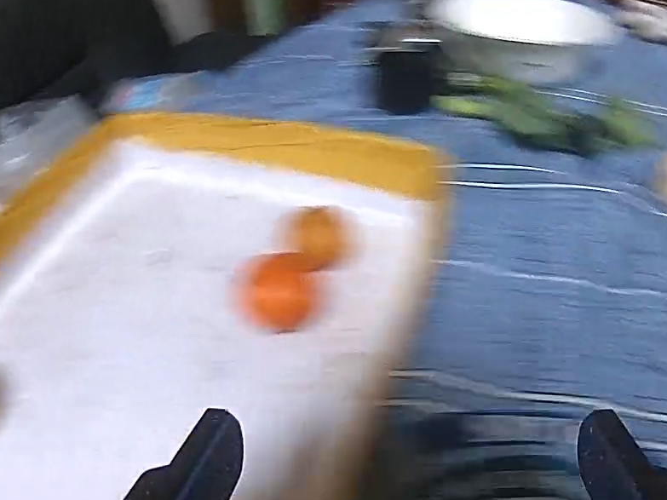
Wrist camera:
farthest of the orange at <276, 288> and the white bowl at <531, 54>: the white bowl
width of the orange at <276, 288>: 3.0 cm
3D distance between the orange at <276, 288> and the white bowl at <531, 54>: 24.7 cm
